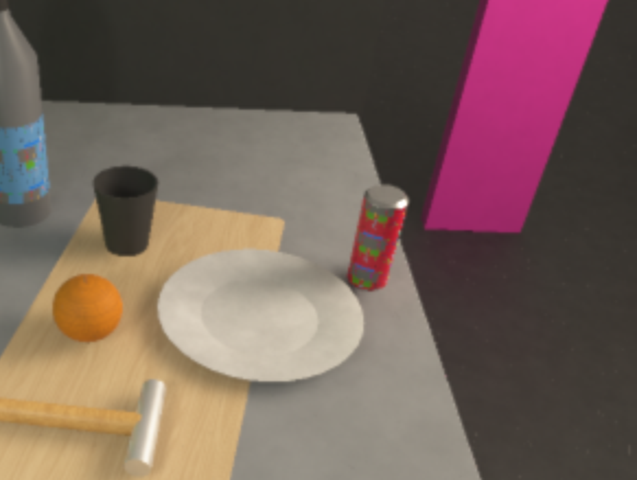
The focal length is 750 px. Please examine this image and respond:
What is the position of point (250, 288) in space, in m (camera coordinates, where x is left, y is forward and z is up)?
(0.088, 0.975, -0.062)

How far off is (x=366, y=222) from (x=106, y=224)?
1.107 feet

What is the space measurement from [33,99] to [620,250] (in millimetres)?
2230

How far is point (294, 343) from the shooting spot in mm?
899

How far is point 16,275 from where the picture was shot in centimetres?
93.5

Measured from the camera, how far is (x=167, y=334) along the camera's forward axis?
862 millimetres

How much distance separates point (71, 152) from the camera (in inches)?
47.96

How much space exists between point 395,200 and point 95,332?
39.4 cm

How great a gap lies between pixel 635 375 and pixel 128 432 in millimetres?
1791

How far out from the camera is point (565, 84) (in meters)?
2.425

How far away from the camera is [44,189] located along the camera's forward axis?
3.368 ft

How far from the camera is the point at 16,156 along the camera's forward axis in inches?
37.92

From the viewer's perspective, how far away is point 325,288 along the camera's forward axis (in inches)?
38.78

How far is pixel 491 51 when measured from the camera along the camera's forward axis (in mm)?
2334

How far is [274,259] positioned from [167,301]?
0.565ft

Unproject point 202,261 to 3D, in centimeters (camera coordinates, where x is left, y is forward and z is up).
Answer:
(15.4, 99.1, -2.9)

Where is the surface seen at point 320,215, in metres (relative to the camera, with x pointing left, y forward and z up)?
(-0.001, 1.152, 0.035)
